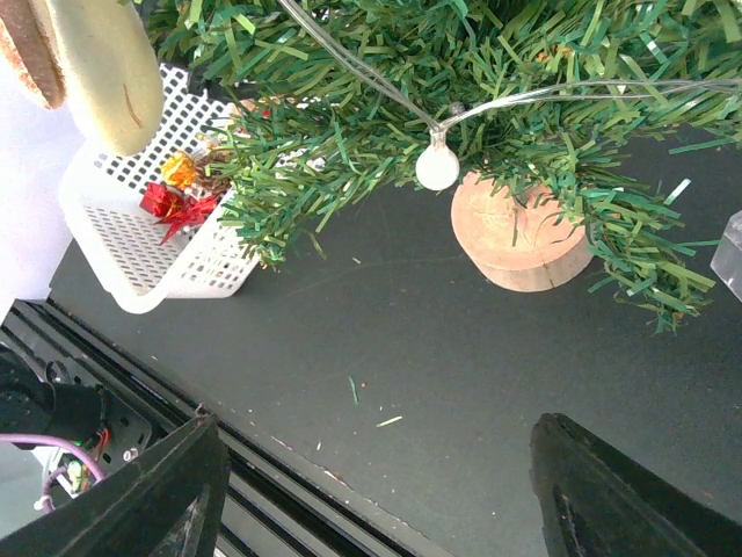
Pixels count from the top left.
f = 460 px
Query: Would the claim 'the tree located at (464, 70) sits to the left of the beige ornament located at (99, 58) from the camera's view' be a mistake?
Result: yes
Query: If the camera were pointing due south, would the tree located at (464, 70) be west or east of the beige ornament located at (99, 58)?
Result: west
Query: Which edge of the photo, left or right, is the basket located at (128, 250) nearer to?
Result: left
